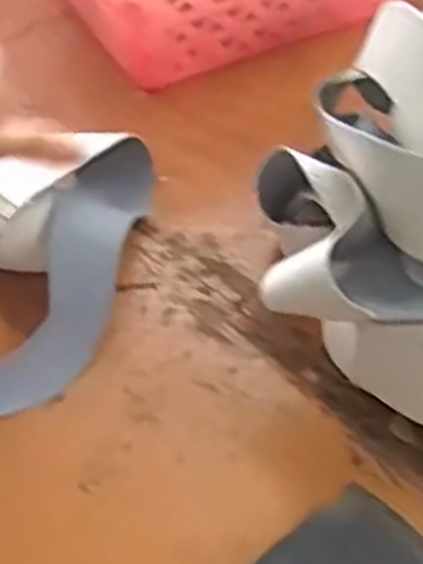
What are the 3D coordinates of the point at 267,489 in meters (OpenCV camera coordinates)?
(0.028, 0.105, 0.462)

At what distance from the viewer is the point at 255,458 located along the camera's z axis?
474 millimetres

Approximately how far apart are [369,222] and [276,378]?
10.3cm

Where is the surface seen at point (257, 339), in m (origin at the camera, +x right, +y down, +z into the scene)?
(0.026, 0.033, 0.523)

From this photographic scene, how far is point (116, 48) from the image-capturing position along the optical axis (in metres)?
0.629

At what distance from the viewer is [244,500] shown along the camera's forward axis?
45.9cm

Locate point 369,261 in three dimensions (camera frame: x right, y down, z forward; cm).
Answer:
(8.3, -1.2, 47.6)

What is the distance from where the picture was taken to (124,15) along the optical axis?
59.4 centimetres

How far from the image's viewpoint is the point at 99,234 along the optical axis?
515 mm

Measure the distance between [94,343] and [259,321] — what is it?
0.099 meters

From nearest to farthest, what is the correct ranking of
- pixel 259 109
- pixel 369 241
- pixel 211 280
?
1. pixel 369 241
2. pixel 211 280
3. pixel 259 109

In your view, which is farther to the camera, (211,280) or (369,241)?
(211,280)

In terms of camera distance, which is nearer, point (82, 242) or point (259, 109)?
point (82, 242)

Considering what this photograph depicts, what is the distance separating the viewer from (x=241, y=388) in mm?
501

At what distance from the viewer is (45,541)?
0.440 meters

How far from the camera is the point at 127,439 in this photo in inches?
18.85

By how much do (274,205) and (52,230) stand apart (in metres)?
0.131

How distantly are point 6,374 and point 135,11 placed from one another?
0.858ft

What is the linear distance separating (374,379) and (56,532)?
179 mm

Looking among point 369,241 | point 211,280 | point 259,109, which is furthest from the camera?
point 259,109

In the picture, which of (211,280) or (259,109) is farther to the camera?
(259,109)

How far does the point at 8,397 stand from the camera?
48.8cm

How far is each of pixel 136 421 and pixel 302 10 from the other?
349 mm
